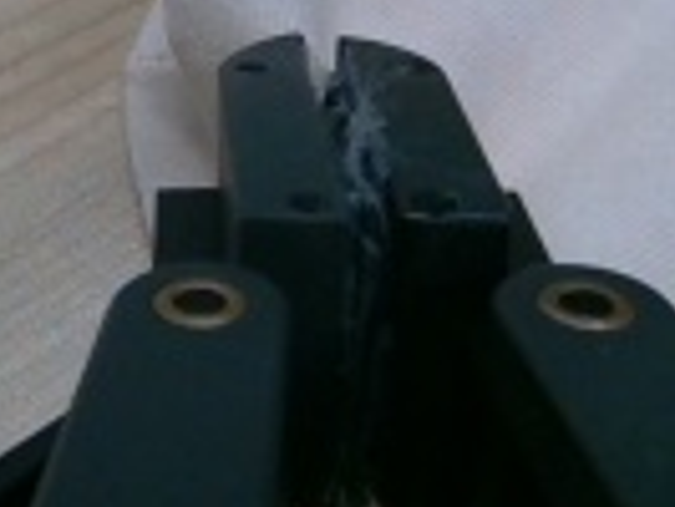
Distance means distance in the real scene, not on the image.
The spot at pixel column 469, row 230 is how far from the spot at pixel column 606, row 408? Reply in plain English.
The Euclidean distance from the spot at pixel column 606, row 408 to the spot at pixel column 469, row 230 measures 0.7 inches.
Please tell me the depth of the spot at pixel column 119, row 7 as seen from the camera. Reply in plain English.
The range from the camera to the spot at pixel column 119, row 7 is 5.3 inches.
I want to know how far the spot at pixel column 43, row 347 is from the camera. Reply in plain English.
The z-distance from the camera to the spot at pixel column 43, row 347 is 4.4 inches.
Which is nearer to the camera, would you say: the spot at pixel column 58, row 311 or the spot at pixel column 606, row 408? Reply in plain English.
Out of the spot at pixel column 58, row 311 and the spot at pixel column 606, row 408, closest to the camera is the spot at pixel column 606, row 408.
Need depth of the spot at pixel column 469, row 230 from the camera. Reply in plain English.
The depth of the spot at pixel column 469, row 230 is 3.2 inches.
